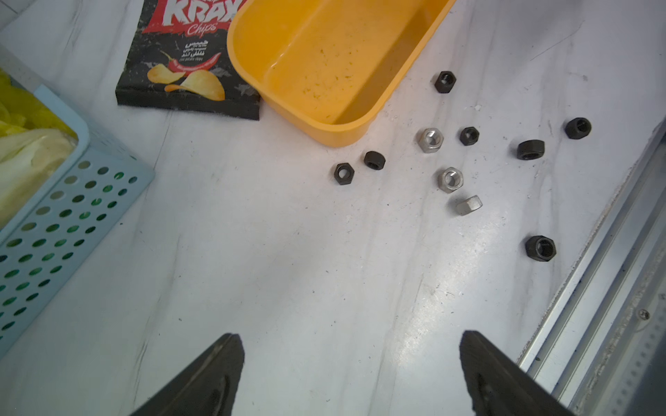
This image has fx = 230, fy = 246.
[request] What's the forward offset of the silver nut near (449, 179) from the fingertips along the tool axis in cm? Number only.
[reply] 18.9
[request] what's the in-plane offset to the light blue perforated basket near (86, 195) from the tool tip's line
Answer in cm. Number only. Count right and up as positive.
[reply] [-23.0, +0.3]
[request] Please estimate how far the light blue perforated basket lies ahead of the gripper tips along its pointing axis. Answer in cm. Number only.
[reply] 13.0
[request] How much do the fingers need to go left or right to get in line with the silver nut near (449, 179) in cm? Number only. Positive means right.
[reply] +12.3
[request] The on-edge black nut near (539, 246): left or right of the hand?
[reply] right
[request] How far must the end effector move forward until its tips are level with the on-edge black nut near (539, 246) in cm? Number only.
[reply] 15.0
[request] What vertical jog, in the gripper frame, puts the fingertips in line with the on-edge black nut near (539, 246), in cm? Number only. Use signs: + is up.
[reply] -6.4
